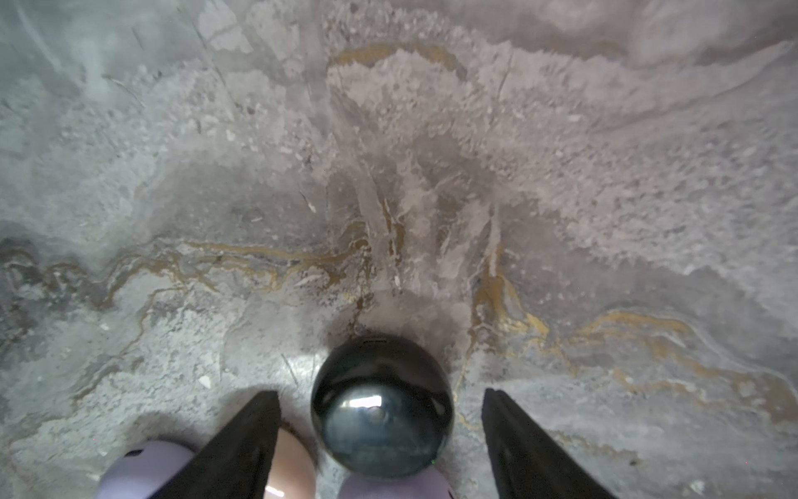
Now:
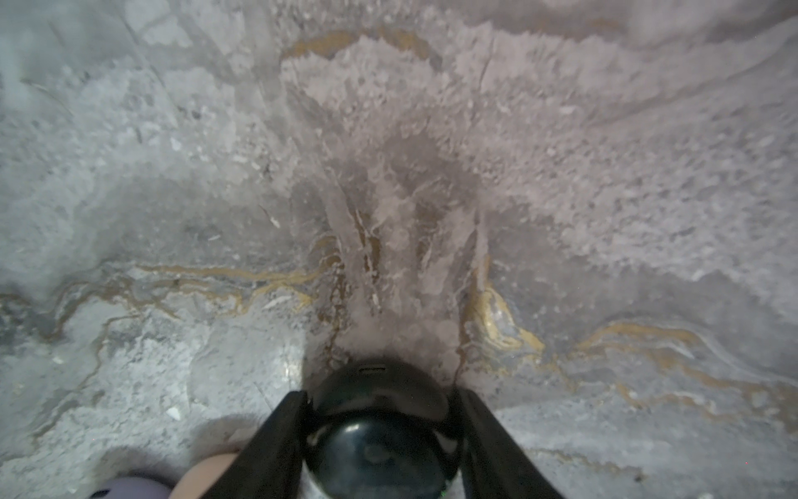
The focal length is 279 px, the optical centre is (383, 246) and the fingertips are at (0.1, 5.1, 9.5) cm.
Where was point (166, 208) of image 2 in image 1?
[216, 191]
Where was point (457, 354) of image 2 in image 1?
[469, 335]
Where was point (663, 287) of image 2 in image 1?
[658, 279]
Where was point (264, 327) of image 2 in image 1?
[295, 303]
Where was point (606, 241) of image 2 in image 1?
[606, 235]
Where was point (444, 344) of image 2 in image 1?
[457, 324]
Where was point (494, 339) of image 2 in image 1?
[503, 322]
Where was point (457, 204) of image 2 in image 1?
[475, 197]
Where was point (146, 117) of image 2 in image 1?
[207, 111]
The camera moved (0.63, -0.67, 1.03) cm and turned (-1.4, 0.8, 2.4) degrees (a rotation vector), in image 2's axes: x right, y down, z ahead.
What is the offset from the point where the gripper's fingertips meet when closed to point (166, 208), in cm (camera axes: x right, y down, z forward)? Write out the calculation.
Match in image 1: (216, 191)
Lens distortion: small
With the camera's turn undone = (216, 191) rotated by (1.4, -0.8, -2.4) degrees = (207, 191)
Disparity in x = 207 - 166 = 41 px
Pixels from centre = 207 - 383 = -176 px
Depth = (focal length · move right - pixels from centre · move ahead) / disparity = (279 · 0.63 - (-176) · 1.03) / 41 = (175.77 - (-181.28)) / 41 = 357.05 / 41 = 8.7 cm
Right of the camera = (x - centre x) · depth / focal length = (166 - 383) · 8.7 / 279 = -6.8 cm
Down from the camera = (y - centre y) · depth / focal length = (208 - 246) · 8.7 / 279 = -1.2 cm
From the fingertips = (right, down, depth) - fingertips = (-6.8, -1.2, 8.7) - (0.1, 5.1, 9.5) = (-6.9, -6.3, -0.8) cm
If I closed now, would that point be between the fingertips? no
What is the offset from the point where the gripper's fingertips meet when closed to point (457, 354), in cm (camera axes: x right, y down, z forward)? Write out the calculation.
Match in image 1: (469, 335)
Lens distortion: small
With the camera's turn undone = (469, 335) rotated by (1.4, -0.8, -2.4) degrees = (468, 324)
Disparity in y = 324 - 354 = -30 px
Pixels from centre = 324 - 246 = 78 px
Depth = (focal length · move down - pixels from centre · move ahead) / disparity = (279 · (-0.67) - 78 · 1.03) / (-30) = (-186.93 - 80.34) / (-30) = -267.27 / (-30) = 8.9 cm
Right of the camera ≈ 2.4 cm
Down from the camera ≈ 3.2 cm
From the fingertips = (right, down, depth) - fingertips = (2.4, 3.2, 8.9) - (0.1, 5.1, 9.5) = (2.3, -1.9, -0.6) cm
If I closed now, would that point be between the fingertips? no
